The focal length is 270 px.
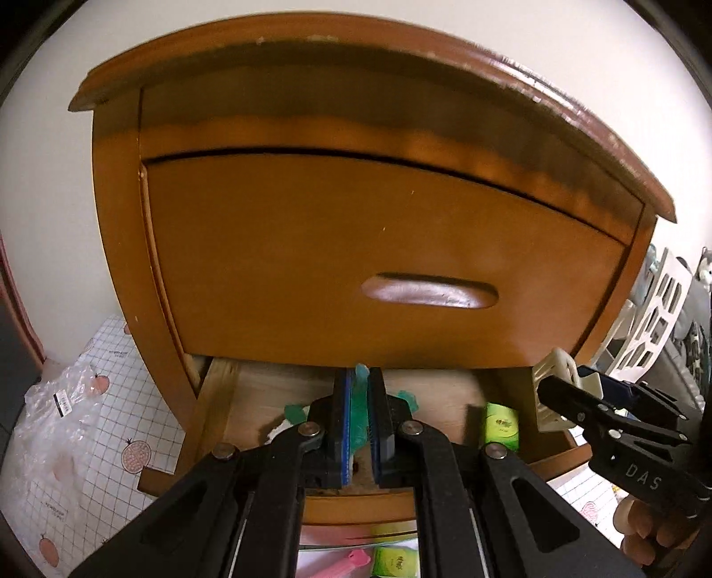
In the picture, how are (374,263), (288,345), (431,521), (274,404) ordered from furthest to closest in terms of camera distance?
(274,404)
(288,345)
(374,263)
(431,521)

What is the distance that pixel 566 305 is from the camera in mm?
185

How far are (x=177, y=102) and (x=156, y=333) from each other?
16.3 cm

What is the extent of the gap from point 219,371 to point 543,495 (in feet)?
0.86

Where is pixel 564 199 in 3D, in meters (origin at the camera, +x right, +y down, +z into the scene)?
(0.137, -0.067, 0.131)

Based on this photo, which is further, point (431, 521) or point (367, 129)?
point (367, 129)

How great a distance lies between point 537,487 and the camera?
1.87 inches

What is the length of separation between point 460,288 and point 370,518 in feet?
0.50

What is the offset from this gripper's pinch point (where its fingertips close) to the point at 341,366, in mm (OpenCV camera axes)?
(-10, 15, 77)

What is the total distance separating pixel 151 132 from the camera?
0.09 meters

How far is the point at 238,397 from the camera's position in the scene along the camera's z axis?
10.62 inches

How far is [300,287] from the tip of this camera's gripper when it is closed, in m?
0.06

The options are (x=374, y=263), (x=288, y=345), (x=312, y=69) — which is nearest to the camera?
(x=312, y=69)

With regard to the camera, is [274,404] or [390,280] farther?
[274,404]

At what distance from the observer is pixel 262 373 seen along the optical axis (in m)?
0.31

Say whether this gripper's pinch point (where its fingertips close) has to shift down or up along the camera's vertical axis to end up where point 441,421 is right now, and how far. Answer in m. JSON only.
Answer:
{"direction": "down", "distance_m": 0.101}

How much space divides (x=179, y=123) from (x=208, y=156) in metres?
0.03

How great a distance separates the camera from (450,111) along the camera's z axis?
104 mm

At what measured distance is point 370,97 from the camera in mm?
101

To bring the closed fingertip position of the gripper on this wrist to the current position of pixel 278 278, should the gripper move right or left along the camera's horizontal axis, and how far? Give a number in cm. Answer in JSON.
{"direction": "left", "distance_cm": 4.5}

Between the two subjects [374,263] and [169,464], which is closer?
[374,263]

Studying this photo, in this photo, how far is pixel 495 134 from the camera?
0.11m

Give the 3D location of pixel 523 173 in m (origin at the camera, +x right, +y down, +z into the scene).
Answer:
(0.097, -0.075, 0.123)

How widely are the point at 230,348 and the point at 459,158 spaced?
19.7 centimetres

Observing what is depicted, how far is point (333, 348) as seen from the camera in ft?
0.64

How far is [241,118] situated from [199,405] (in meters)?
0.21

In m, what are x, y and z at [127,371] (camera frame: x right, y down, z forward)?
(-0.516, 0.155, 0.444)
